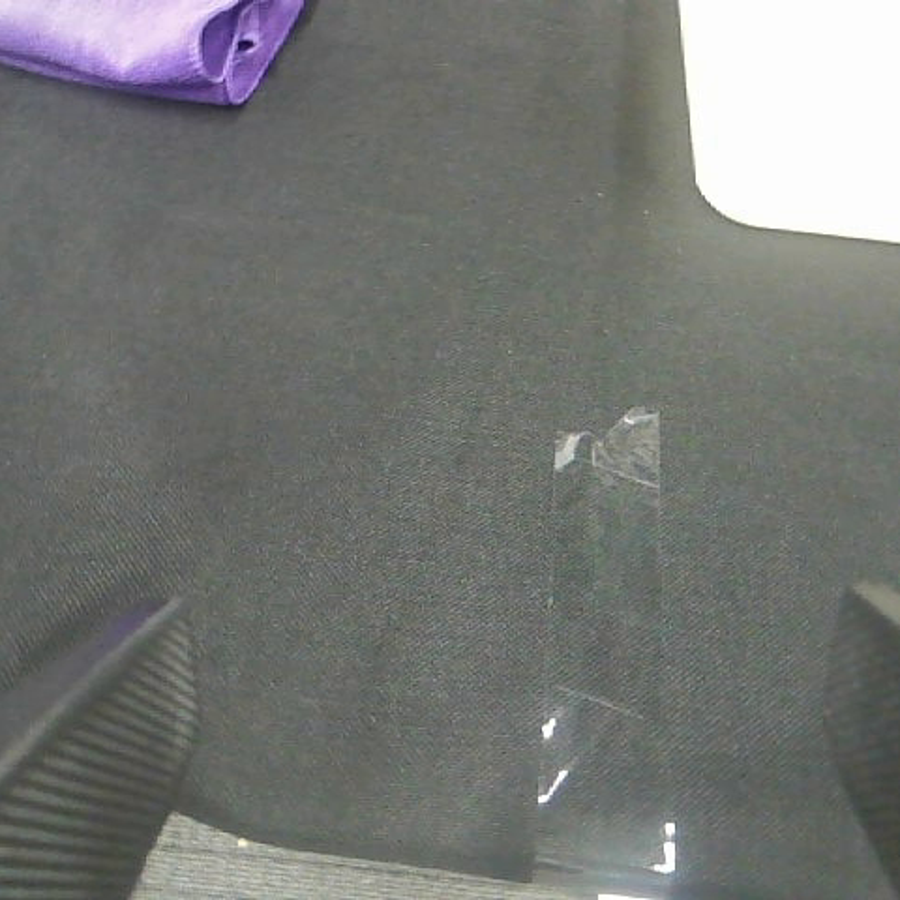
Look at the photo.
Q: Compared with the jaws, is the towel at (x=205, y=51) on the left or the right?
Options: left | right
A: left
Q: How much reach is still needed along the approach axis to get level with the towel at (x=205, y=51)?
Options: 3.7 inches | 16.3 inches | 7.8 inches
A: 16.3 inches
